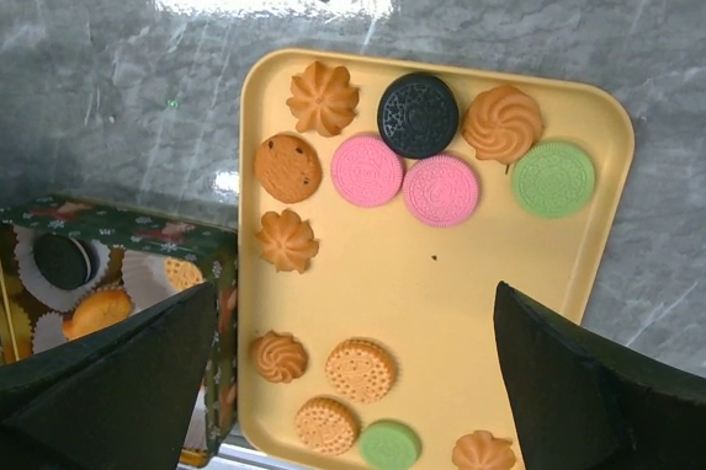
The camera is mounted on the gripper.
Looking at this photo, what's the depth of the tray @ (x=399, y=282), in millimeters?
about 318 millimeters
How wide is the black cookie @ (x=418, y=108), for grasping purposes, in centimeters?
about 4.5 centimeters
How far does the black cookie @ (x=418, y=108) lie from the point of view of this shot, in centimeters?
about 26.7 centimeters
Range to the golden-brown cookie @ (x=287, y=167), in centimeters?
about 30.3 centimeters
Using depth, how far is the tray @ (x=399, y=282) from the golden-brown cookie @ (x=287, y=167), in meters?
about 0.103 meters
